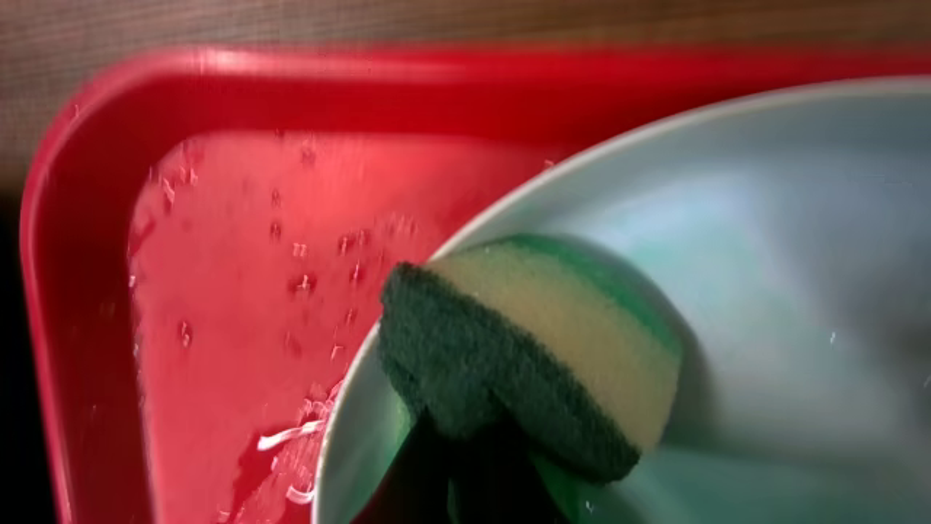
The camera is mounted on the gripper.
Input: What is the distance between the red tray at pixel (x=250, y=172) and the sponge at pixel (x=528, y=336), measured point to point?
A. 3.0 inches
B. 5.8 inches
C. 11.1 inches
Output: A
Input: Can I get the width of the sponge?
A. 0.3 inches
B. 0.1 inches
C. 0.6 inches
D. 1.3 inches
Output: D
Input: The sponge is how far from the camera?
A. 3.0 inches
B. 1.5 inches
Output: A
Input: Distance of the red tray from the lens?
A. 9.0 inches
B. 4.3 inches
Output: B
Input: Measure longest side of the sponge.
A. 9.8 inches
B. 1.1 inches
C. 2.2 inches
D. 4.7 inches
Output: C
